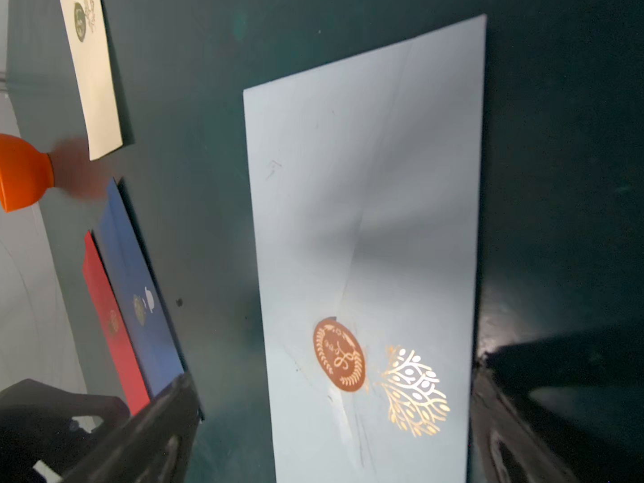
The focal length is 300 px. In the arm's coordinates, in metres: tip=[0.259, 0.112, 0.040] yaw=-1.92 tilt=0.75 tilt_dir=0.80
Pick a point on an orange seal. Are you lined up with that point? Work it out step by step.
Orange seal: pixel (339, 355)
Where the gripper would land if it went straight down: (380, 348)
Error right in the image ≈ -0.020 m
Error up in the image ≈ -0.012 m
Image right, in the arm's axes = (cos(yaw), sin(yaw)) = (cos(-1.92), sin(-1.92)) = (-0.342, -0.940)
Image up, in the arm's axes = (-sin(yaw), cos(yaw)) = (0.940, -0.342)
Move = error right × image right + error up × image up = -0.020 × (-0.342, -0.940) + (-0.012) × (0.940, -0.342) = (-0.004, 0.023) m
Target = tip + move = (0.259, 0.112) + (-0.004, 0.023) = (0.255, 0.135) m
Length of the move = √((-0.004)² + 0.023²) = 0.023 m
Lined up (within 0.02 m)? 0.023 ≥ 0.02, so no
